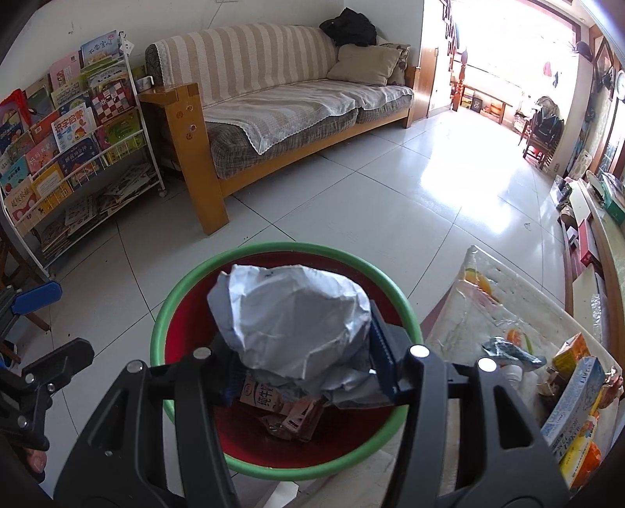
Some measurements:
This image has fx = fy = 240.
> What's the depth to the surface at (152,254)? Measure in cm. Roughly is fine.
Approximately 84 centimetres
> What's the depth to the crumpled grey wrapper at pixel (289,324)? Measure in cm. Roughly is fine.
Approximately 8 centimetres
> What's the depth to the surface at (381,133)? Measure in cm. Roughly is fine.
Approximately 168 centimetres
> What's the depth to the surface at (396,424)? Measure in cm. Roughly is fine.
Approximately 13 centimetres
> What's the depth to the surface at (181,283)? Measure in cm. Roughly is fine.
Approximately 21 centimetres
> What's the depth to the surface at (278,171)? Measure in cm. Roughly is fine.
Approximately 124 centimetres
